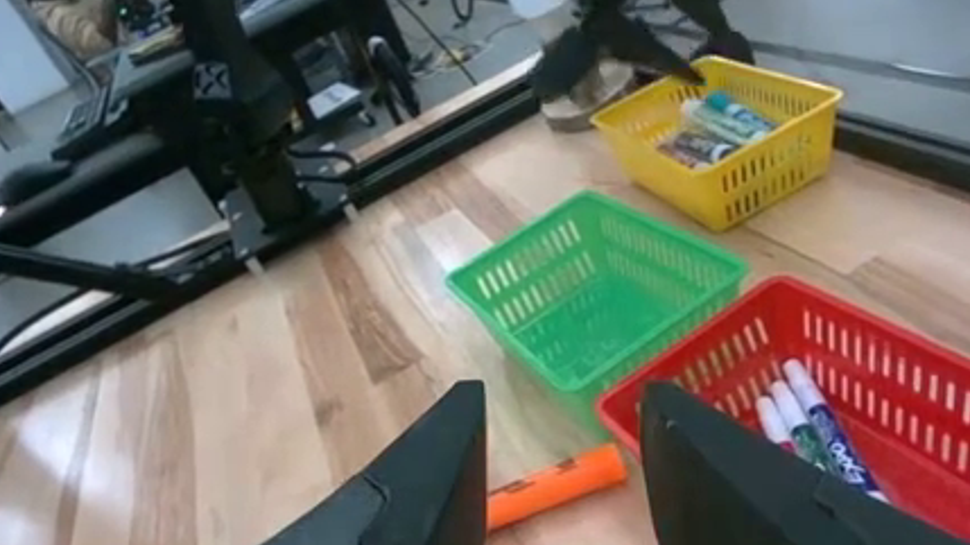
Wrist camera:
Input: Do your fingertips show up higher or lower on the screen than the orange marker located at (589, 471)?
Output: The fingertips are higher in the camera image.
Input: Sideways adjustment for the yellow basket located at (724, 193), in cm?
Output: Something like 13.3cm to the right.
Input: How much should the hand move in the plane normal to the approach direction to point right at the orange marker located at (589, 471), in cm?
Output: Move the gripper 3.3cm to the right and 15.0cm down.
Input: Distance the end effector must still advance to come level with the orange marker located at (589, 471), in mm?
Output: 195mm or so.
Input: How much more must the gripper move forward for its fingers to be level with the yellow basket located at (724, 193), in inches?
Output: 13.9in along the approach axis.
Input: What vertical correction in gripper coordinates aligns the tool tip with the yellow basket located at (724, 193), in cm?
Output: Go 5.5cm down.
